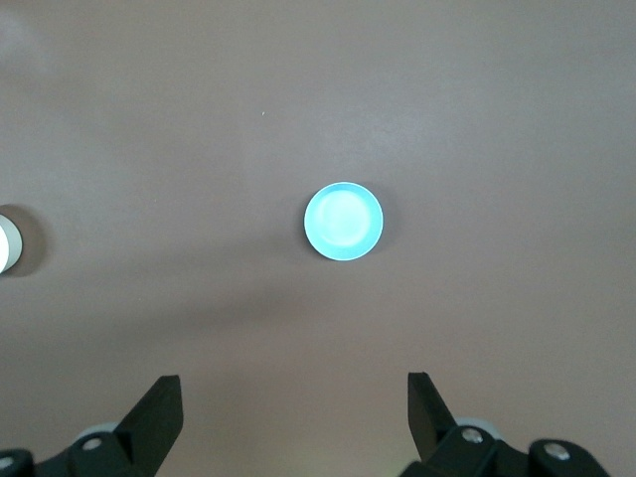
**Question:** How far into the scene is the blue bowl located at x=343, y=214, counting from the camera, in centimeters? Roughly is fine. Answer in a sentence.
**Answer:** The camera is separated from the blue bowl located at x=343, y=214 by 63 centimeters.

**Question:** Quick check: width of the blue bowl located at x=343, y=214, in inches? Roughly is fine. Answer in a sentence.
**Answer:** Edge to edge, the blue bowl located at x=343, y=214 spans 5 inches.

